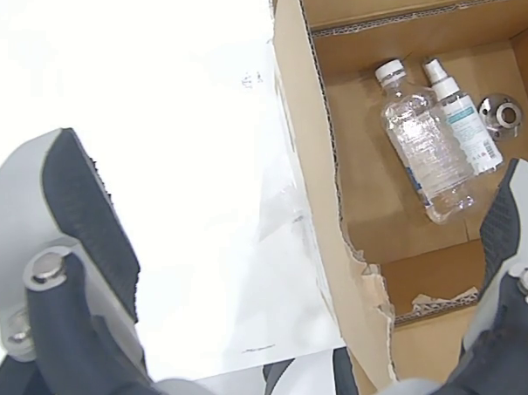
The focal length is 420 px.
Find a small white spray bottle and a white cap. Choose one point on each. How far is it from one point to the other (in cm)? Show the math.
Small white spray bottle: at (460, 113), depth ≈ 45.2 cm
White cap: at (391, 71), depth ≈ 44.8 cm
Difference in the image plane ≈ 8.8 cm
Depth difference = 45.2 − 44.8 = 0.4 cm
Distance = √(difference in the image plane² + depth difference²) = √(8.8² + 0.4²) = 8.8 cm
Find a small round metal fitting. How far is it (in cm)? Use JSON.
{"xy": [501, 113], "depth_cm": 48.6}
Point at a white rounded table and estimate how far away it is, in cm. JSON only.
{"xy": [61, 10], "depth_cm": 47.2}
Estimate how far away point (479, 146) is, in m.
0.448
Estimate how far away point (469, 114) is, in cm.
45.1
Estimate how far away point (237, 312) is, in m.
0.459
